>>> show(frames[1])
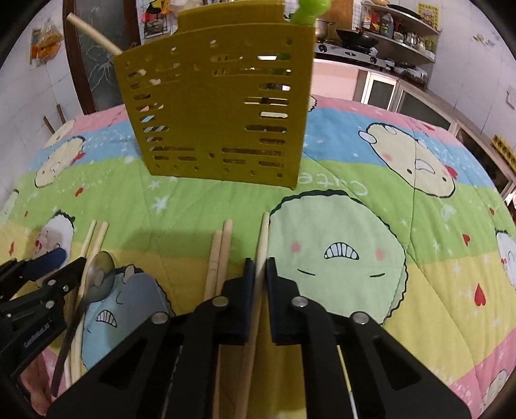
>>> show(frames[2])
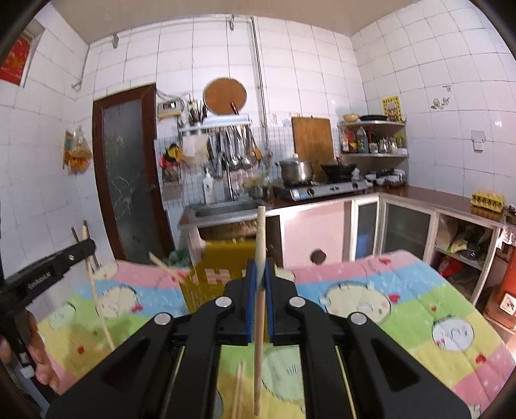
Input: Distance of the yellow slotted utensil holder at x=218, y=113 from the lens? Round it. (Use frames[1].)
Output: 13 cm
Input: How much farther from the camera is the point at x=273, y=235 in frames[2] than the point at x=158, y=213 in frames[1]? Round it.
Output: 118 cm
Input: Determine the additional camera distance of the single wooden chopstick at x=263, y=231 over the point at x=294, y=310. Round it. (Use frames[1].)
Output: 6 cm
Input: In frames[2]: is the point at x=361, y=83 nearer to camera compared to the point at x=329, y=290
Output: no
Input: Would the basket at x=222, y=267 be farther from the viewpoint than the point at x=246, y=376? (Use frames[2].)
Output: yes
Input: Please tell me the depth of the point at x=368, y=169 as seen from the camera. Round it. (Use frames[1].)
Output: 18 cm
